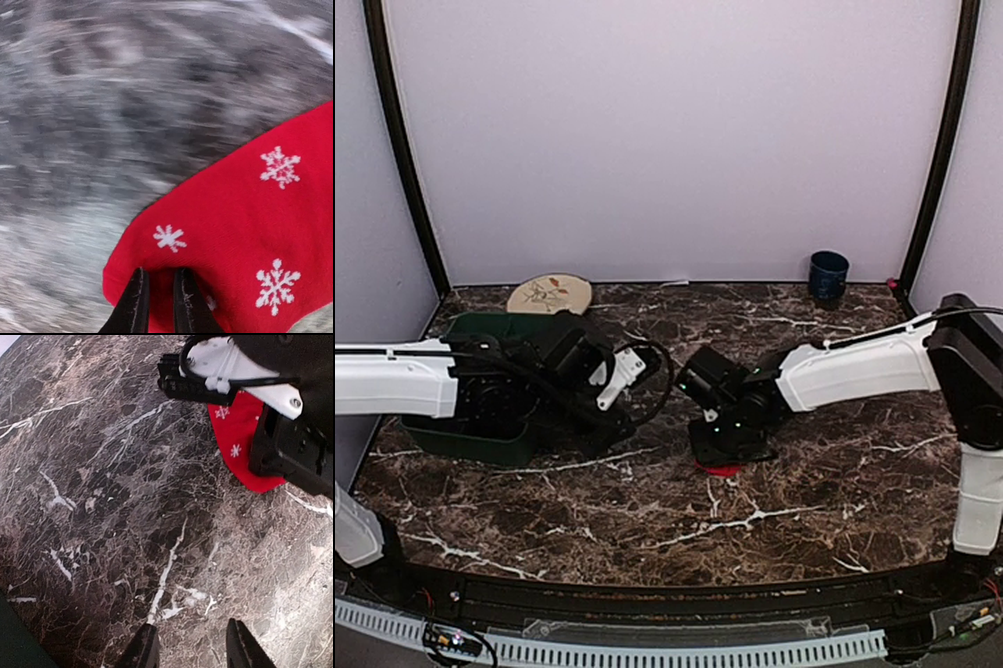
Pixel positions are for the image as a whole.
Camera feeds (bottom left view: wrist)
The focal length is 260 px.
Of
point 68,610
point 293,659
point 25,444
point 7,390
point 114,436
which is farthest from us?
point 7,390

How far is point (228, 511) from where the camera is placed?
0.744 ft

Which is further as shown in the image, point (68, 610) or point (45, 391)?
point (45, 391)

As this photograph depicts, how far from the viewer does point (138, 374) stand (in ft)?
0.922

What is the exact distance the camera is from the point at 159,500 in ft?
0.791

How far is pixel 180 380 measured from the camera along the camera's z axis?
5.71 inches

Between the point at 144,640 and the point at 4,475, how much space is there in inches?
11.86

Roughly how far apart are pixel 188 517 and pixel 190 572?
0.049 meters

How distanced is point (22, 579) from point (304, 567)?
294mm

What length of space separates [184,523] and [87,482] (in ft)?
0.363

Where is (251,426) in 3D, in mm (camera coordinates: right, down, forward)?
(82, -72, 229)

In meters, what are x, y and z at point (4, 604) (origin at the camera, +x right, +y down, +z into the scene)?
(-0.183, 0.114, 0.231)

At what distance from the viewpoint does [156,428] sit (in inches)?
10.20

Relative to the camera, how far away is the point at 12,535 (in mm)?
265

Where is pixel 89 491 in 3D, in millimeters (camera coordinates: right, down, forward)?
(-79, -10, 257)

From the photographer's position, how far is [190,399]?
157 millimetres

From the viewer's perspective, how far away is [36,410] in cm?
30.1

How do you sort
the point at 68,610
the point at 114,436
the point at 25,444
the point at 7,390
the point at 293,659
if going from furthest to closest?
the point at 7,390, the point at 25,444, the point at 114,436, the point at 68,610, the point at 293,659

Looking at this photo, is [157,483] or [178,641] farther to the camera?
[157,483]

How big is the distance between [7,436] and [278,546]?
36.0 centimetres

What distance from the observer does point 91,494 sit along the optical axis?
0.838ft

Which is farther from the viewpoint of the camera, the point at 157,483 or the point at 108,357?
the point at 108,357

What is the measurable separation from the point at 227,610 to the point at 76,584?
147mm
